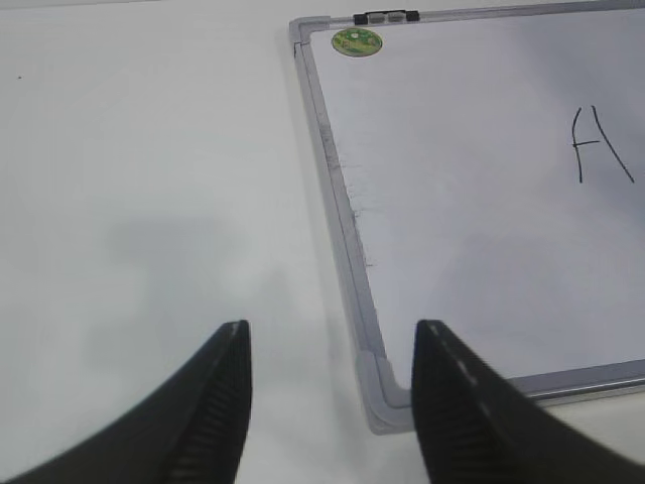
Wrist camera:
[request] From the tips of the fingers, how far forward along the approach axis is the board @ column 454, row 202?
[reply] Around 279 mm forward.
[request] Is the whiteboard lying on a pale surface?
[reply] Yes, it is.
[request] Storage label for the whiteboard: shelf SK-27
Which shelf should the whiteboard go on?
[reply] Shelf SK-27
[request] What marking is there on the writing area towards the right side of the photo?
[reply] There are a few thin black hand-drawn strokes, two long ones with a short line between them.
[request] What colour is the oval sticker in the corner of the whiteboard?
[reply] Green
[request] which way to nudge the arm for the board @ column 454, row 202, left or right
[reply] Looks like right.
